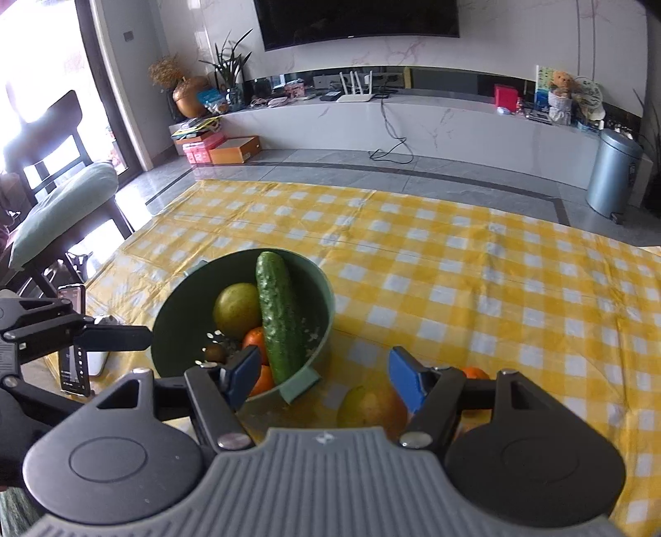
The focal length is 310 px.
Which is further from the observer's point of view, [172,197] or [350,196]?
[172,197]

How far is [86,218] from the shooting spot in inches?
29.49

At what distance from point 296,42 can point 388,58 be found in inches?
22.51

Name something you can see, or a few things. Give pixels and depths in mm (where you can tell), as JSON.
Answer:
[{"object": "green colander bowl", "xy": [322, 289], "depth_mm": 319}, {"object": "cucumber", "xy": [279, 318], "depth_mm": 298}, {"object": "small kiwi", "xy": [215, 352], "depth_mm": 332}, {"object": "cushion", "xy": [62, 207]}, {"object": "phone", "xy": [74, 374], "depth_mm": 313}, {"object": "yellow-green pear", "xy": [236, 310], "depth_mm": 329}]

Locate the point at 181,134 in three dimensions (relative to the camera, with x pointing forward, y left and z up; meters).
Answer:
(1.911, 1.048, 1.053)

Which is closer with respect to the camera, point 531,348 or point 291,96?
point 531,348

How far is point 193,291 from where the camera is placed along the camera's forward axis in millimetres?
350

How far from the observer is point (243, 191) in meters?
0.660

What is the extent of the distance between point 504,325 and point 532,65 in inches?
66.30

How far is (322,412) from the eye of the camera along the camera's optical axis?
28.8cm

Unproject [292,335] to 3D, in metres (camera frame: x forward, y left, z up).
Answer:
(0.291, 0.032, -0.054)

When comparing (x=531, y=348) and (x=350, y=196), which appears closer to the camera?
(x=531, y=348)

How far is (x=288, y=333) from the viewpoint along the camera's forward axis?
0.290m

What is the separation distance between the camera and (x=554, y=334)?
295 millimetres

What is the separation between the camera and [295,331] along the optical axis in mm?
295

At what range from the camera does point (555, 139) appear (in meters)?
1.128

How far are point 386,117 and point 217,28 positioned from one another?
146.8 centimetres

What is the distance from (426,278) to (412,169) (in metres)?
1.255
